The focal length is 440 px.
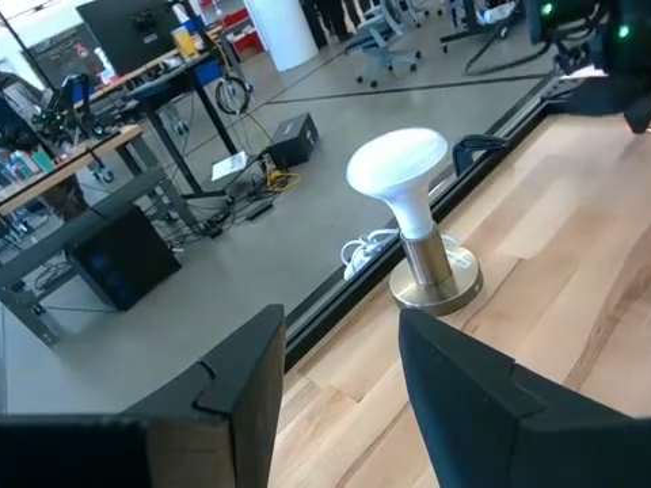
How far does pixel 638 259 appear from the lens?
1.374ft

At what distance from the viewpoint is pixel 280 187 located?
124.19 inches

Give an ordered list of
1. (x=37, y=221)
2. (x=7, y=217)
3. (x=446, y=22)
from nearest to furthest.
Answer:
1. (x=7, y=217)
2. (x=37, y=221)
3. (x=446, y=22)

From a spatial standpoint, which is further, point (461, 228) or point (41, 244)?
point (41, 244)

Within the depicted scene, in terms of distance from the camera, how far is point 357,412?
40.0 centimetres

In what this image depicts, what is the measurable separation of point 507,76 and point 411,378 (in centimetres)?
343.8

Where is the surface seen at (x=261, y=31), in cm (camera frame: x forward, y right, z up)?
(548.1, -81.3, 266.5)

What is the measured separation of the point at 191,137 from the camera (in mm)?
4644

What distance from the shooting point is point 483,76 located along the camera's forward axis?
325.8 centimetres

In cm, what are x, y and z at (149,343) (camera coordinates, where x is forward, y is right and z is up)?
(220.0, -90.2, -51.2)

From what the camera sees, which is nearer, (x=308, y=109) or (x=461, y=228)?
(x=461, y=228)

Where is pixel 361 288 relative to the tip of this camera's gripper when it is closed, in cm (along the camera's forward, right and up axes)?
(41.6, 3.8, -3.2)

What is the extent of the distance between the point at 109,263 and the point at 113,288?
150 mm

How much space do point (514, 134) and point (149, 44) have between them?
277.9 cm

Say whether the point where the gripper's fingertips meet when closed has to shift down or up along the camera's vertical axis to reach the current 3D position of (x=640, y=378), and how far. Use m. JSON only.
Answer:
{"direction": "down", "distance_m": 0.079}

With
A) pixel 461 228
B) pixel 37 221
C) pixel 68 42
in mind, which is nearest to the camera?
pixel 461 228

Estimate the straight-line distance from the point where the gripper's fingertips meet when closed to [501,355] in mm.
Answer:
40

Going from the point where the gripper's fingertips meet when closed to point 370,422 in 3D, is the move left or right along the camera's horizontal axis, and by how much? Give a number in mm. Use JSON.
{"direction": "right", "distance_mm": 35}

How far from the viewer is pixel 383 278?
0.539 metres

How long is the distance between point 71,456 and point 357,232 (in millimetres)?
2265

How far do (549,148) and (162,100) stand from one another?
9.395ft

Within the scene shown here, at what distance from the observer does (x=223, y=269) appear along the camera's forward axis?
252.7cm

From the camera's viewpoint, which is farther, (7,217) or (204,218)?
(204,218)

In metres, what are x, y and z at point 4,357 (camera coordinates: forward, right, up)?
(2.692, -2.068, -0.730)

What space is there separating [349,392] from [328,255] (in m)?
1.811

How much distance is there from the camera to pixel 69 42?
364.3cm

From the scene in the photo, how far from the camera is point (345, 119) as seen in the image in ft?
12.215
